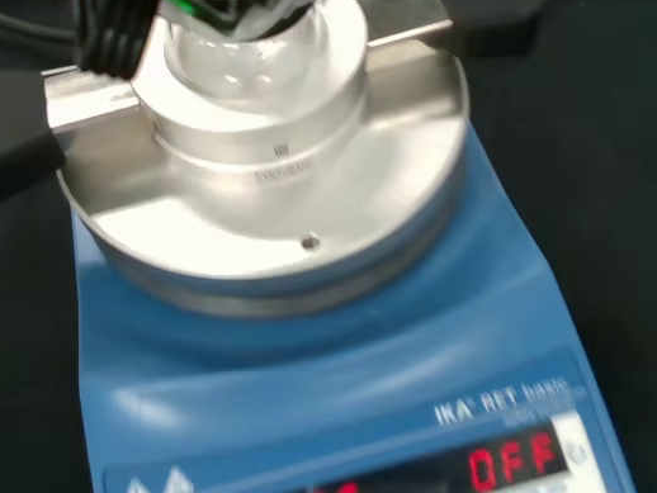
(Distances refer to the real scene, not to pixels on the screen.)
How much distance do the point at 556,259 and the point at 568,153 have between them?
0.06 metres

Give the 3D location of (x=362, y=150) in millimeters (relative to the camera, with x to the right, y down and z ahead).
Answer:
(11, -31, 251)

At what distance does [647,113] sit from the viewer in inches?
14.69

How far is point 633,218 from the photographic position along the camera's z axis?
341mm

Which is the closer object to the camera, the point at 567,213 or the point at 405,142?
the point at 405,142

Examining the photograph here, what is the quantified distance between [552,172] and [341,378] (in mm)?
160

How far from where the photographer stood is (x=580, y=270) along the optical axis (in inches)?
12.92

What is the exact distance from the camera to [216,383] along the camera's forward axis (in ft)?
0.84

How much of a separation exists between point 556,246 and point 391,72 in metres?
0.12

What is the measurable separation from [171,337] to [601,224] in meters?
0.19

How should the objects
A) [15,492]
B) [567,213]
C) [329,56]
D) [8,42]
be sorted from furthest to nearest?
[8,42]
[567,213]
[15,492]
[329,56]

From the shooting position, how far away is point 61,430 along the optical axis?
299mm

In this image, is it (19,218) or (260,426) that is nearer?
(260,426)

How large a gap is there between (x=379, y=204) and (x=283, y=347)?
5.9cm

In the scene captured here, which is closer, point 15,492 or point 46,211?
point 15,492

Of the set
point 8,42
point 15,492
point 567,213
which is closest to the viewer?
point 15,492

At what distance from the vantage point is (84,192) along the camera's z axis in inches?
10.14

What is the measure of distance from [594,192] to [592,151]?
0.02 metres

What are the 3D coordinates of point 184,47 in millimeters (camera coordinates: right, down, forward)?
(-42, -58, 224)

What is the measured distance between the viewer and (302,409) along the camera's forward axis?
0.824 ft

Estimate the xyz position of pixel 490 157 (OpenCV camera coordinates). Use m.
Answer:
(0.076, -0.042, 0.365)

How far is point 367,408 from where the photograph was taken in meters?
0.25

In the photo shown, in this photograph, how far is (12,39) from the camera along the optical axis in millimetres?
419
